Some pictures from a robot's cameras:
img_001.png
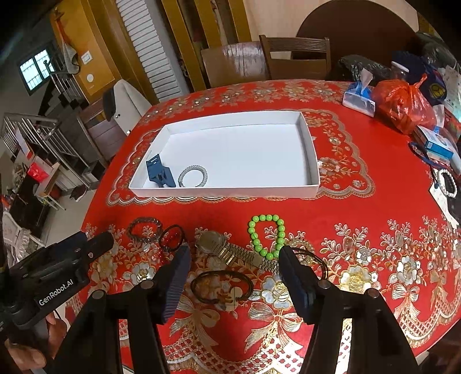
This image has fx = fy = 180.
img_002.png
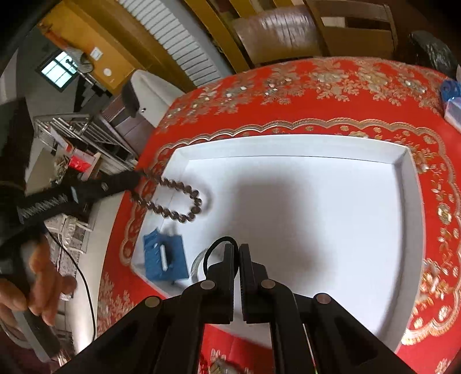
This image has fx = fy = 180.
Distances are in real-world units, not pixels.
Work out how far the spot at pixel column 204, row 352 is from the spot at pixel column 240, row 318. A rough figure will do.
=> 8 centimeters
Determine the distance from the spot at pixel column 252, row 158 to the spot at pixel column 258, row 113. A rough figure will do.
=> 10 centimeters
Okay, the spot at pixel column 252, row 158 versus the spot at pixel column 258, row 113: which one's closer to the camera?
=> the spot at pixel column 252, row 158
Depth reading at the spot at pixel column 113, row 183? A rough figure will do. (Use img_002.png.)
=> 12 centimeters
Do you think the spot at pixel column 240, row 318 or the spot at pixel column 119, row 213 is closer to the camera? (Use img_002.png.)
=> the spot at pixel column 240, row 318
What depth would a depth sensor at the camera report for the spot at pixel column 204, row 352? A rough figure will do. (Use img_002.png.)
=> 16 centimeters
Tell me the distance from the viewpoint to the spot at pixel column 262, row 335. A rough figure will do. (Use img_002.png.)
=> 13 centimeters
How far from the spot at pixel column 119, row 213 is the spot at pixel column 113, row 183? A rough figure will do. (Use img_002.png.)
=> 30 centimeters
